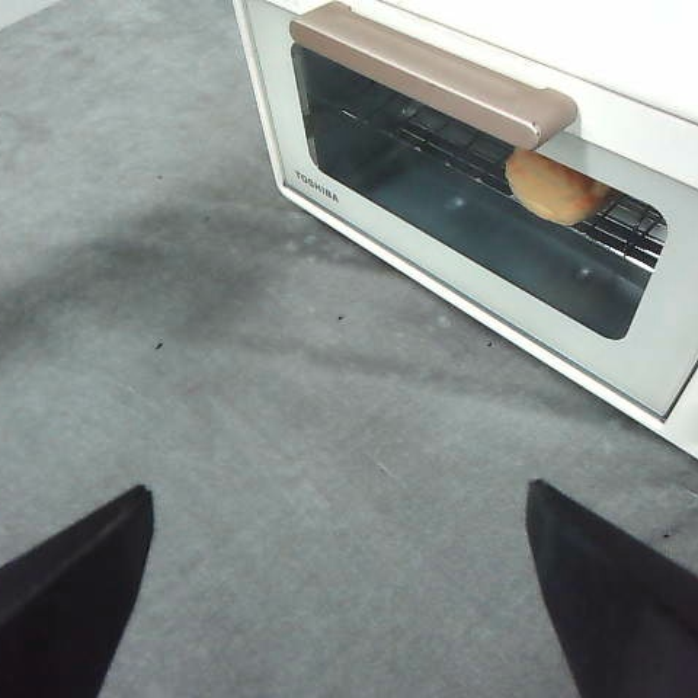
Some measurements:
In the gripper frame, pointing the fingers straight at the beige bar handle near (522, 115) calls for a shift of 6.6 centimeters to the right and 6.4 centimeters up.
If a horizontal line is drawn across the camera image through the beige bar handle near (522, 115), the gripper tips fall below it.
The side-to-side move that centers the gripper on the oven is 1.9 centimeters to the right.
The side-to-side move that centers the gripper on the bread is 10.3 centimeters to the right.
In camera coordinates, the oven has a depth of 45.3 centimeters.
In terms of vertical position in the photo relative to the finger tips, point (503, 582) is further down.
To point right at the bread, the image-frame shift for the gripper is up.
